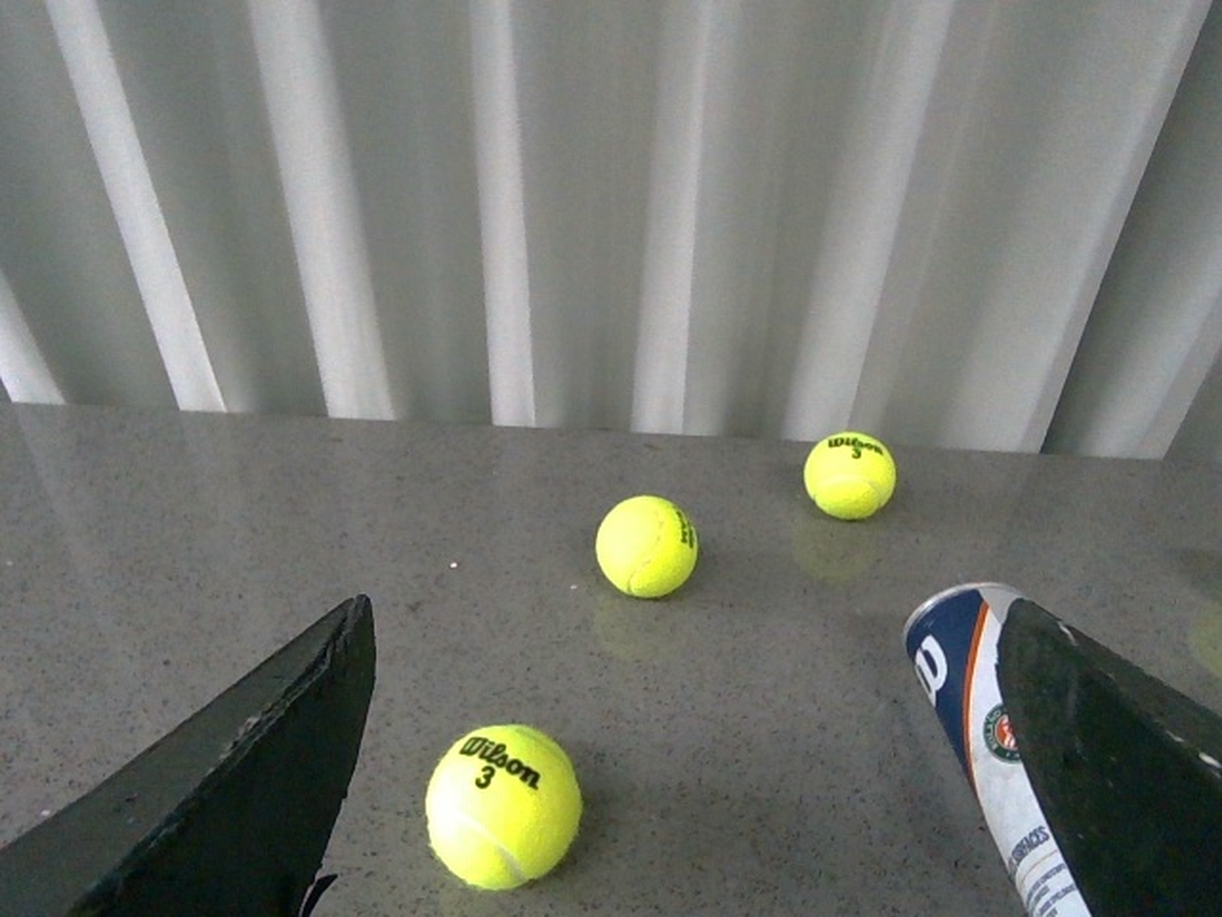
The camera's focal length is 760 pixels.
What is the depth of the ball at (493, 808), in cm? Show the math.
Real size ≈ 6.9 cm
Edge pixels: (424, 808), (583, 808)
Size in pixels = 583 - 424 = 159 px
Depth = focal length · real size / size in pixels = 760 · 6.9 / 159 = 33.0 cm
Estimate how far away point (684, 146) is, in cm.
57.6
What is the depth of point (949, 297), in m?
0.659
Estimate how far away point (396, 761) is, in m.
0.394
